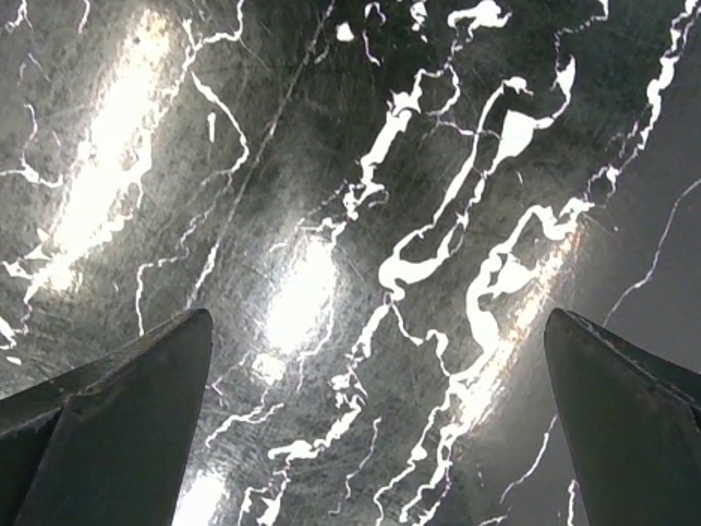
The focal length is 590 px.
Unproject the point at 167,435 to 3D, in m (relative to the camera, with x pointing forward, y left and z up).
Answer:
(0.122, 0.037, -0.035)

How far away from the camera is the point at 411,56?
229 mm

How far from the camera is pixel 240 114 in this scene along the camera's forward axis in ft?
0.779

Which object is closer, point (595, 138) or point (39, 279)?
point (595, 138)

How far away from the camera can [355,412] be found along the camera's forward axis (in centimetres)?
27.8

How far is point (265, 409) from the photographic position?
27.8 centimetres

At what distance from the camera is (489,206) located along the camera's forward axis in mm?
247

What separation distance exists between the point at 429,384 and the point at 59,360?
16.8cm

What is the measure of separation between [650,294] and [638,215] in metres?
0.038

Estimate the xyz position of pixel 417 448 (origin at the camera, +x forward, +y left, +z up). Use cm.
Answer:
(28.3, -3.2, -8.9)

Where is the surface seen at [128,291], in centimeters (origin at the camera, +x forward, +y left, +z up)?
(26.1, 9.7, -1.2)

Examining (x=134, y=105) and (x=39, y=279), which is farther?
(x=39, y=279)

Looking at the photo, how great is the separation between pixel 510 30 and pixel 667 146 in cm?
8.3

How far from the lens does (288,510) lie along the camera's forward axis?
11.61 inches

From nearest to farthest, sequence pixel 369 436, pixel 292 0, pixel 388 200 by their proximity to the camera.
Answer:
pixel 292 0 → pixel 388 200 → pixel 369 436

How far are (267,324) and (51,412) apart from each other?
17.8 cm

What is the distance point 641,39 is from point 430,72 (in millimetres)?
86

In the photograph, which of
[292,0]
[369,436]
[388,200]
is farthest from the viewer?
[369,436]

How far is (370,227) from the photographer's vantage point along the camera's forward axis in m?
0.250

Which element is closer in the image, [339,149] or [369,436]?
[339,149]

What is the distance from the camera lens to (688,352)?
0.872 ft

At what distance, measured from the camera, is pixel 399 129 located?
0.238 m
